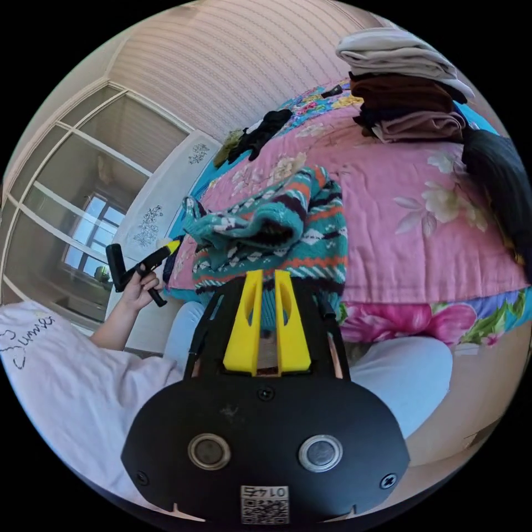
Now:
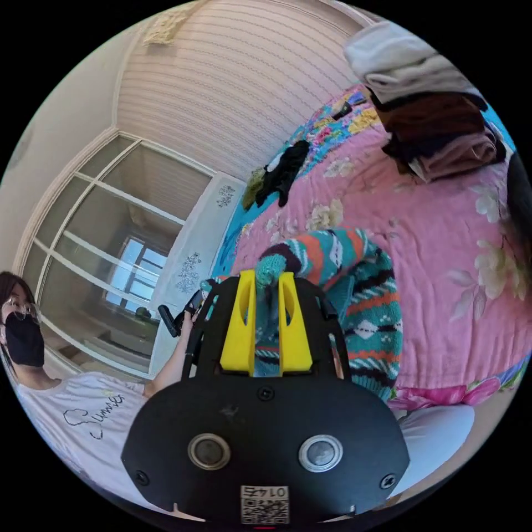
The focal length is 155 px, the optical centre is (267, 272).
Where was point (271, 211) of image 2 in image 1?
[240, 165]
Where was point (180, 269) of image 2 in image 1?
[141, 220]
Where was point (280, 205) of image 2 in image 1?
[250, 159]
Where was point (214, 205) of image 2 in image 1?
[185, 160]
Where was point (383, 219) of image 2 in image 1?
[339, 164]
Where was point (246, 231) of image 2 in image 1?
[213, 185]
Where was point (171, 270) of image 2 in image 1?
[131, 222]
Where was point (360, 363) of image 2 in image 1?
[305, 272]
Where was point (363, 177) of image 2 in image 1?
[330, 136]
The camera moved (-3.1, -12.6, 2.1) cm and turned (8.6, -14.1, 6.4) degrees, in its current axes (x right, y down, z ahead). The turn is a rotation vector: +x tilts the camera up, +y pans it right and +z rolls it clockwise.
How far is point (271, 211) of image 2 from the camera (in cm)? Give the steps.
In image 1: (240, 165)
Lens distortion: too large to triangulate
Depth ~ 80.4 cm
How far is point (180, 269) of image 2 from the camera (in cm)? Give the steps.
In image 1: (141, 220)
Lens distortion: too large to triangulate
Depth ~ 126.5 cm
